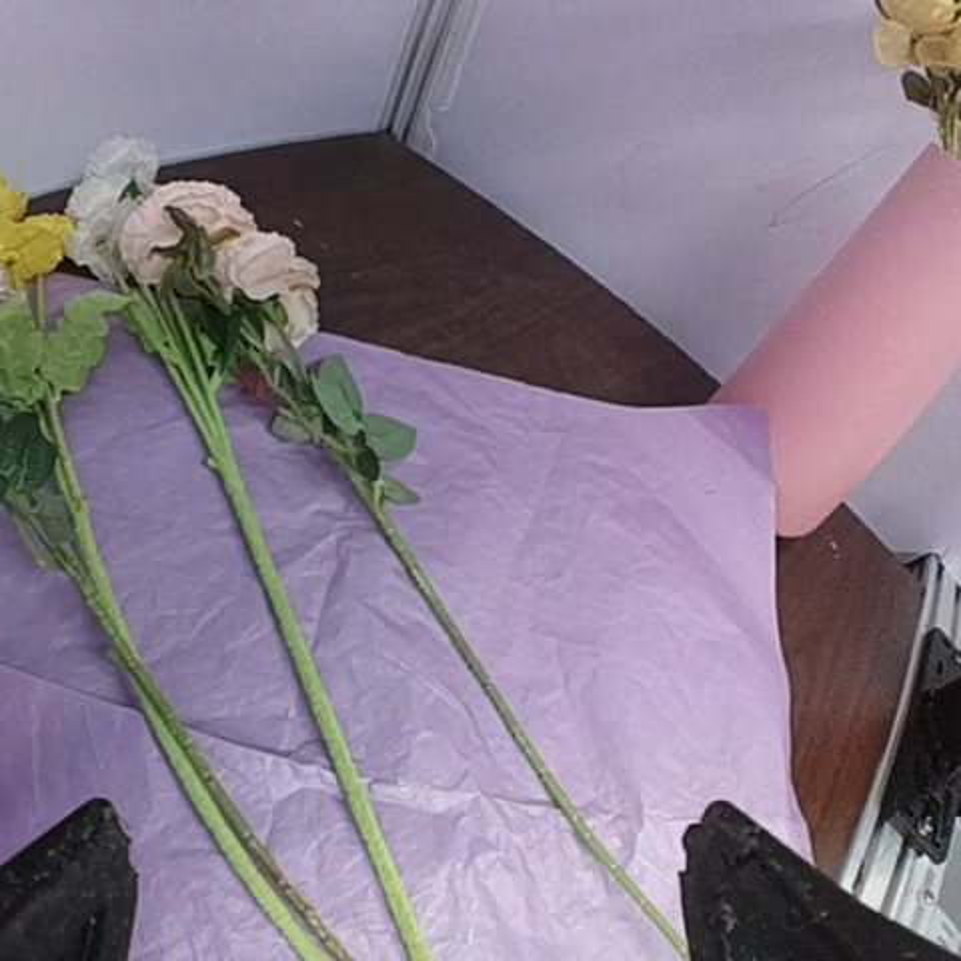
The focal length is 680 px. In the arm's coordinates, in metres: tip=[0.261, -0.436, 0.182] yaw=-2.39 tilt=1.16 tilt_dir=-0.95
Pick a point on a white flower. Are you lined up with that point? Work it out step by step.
White flower: pixel (257, 265)
Spot straight below the gripper: (281, 923)
Gap right in the image ≈ -0.060 m
Gap up in the image ≈ 0.304 m
Image right, in the arm's axes = (cos(yaw), sin(yaw)) = (cos(-2.39), sin(-2.39)) = (-0.731, -0.683)
Image up, in the arm's axes = (-sin(yaw), cos(yaw)) = (0.683, -0.731)
Move = gap right × image right + gap up × image up = -0.060 × (-0.731, -0.683) + 0.304 × (0.683, -0.731) = (0.251, -0.181) m
New position = tip + move = (0.261, -0.436) + (0.251, -0.181) = (0.512, -0.617) m
Distance to move = √(0.251² + (-0.181)²) = 0.309 m
Lined up (within 0.02 m)? 0.309 ≥ 0.02, so no
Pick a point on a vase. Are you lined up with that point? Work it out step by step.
Vase: pixel (849, 369)
Spot straight below the gripper: (281, 923)
Gap right in the image ≈ 0.274 m
Gap up in the image ≈ 0.256 m
Image right, in the arm's axes = (cos(yaw), sin(yaw)) = (cos(-2.39), sin(-2.39)) = (-0.731, -0.683)
Image up, in the arm's axes = (-sin(yaw), cos(yaw)) = (0.683, -0.731)
Move = gap right × image right + gap up × image up = 0.274 × (-0.731, -0.683) + 0.256 × (0.683, -0.731) = (-0.025, -0.374) m
New position = tip + move = (0.261, -0.436) + (-0.025, -0.374) = (0.236, -0.810) m
Distance to move = √((-0.025)² + (-0.374)²) = 0.375 m
Lined up (within 0.02 m)? 0.375 ≥ 0.02, so no
